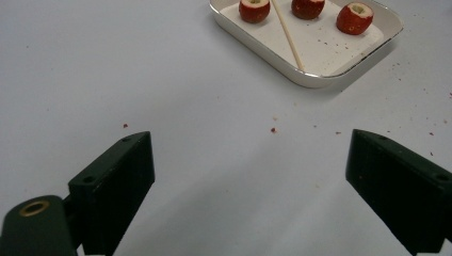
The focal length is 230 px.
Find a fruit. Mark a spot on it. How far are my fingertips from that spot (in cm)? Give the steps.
Where the fingertips would meet: at (245, 143), depth ≈ 11.4 cm
Fruit: at (253, 14), depth ≈ 21.6 cm
Ahead = object depth - fingertip depth = 21.6 - 11.4 = 10.2 cm
Right of the fingertips ≈ 1.6 cm
Down from the fingertips ≈ -11.4 cm
Straight-line distance = sqrt(ahead^2 + right^2 + down^2) = sqrt(10.2^2 + 1.6^2 + (-11.4)^2) = 15.4 cm
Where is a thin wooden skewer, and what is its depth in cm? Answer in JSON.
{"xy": [296, 57], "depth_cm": 20.2}
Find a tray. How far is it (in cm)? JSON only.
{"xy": [333, 50], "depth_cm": 21.3}
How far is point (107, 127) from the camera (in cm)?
15.4
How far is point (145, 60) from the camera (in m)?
0.193
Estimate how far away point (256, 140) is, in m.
0.157
